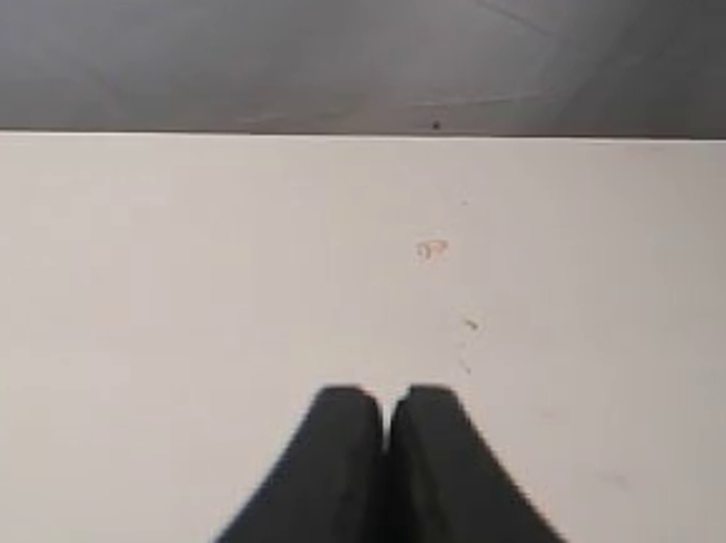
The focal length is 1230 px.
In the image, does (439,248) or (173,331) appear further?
(439,248)

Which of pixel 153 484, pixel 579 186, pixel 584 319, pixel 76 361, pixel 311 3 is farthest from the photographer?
pixel 311 3

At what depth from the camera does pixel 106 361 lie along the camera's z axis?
517mm

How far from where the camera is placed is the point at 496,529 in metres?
0.089

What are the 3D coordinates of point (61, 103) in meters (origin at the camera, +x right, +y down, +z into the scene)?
(-0.247, -0.138, 1.007)

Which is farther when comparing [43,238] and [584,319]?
[43,238]

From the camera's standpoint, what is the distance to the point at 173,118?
3.349 feet

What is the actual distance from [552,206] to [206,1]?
1.424ft

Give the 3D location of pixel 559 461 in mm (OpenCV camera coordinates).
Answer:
(74, 71, 469)

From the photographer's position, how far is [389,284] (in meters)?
0.575

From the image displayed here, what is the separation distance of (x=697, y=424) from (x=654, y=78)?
0.588m

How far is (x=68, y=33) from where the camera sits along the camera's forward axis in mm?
978

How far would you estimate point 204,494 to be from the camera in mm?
447

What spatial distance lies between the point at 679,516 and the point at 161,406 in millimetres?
200

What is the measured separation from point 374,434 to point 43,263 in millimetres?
502

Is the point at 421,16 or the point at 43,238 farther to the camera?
the point at 421,16

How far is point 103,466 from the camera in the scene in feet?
1.507

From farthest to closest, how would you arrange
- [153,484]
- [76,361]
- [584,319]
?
1. [584,319]
2. [76,361]
3. [153,484]

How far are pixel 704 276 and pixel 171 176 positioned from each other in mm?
282

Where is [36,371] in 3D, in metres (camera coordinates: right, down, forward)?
(-0.134, 0.041, 0.511)

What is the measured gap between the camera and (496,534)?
88 millimetres

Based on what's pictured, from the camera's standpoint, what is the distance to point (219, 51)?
3.261 ft

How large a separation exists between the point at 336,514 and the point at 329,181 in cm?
57.8
